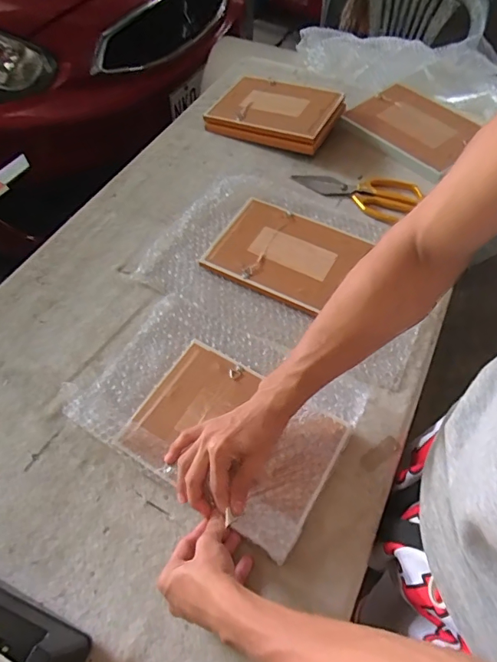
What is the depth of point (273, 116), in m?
0.827
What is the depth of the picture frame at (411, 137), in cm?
83.7
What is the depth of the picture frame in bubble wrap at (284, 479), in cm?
50.4
